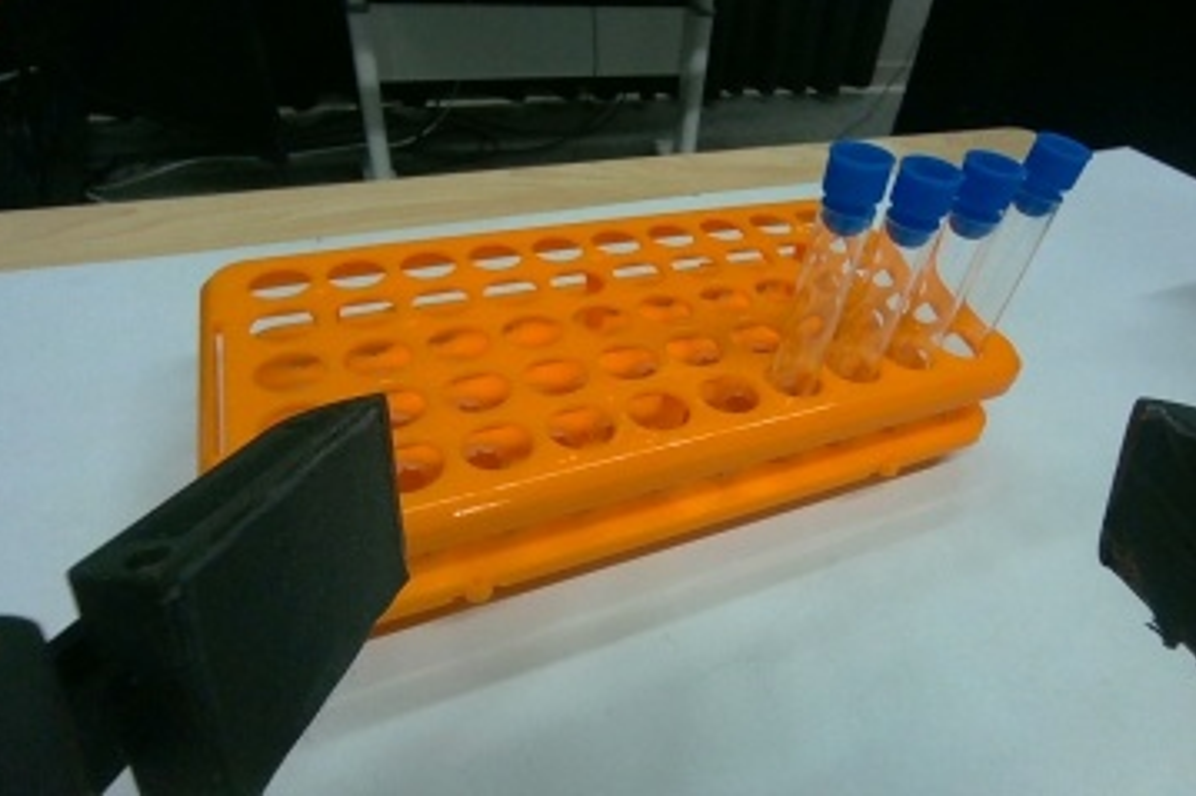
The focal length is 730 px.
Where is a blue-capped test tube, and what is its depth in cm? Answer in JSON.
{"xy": [861, 161], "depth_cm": 17.4}
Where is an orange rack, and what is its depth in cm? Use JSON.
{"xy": [561, 348], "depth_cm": 21.8}
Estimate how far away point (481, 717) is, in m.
0.18
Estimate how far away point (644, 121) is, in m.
2.15
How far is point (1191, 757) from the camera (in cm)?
19.5
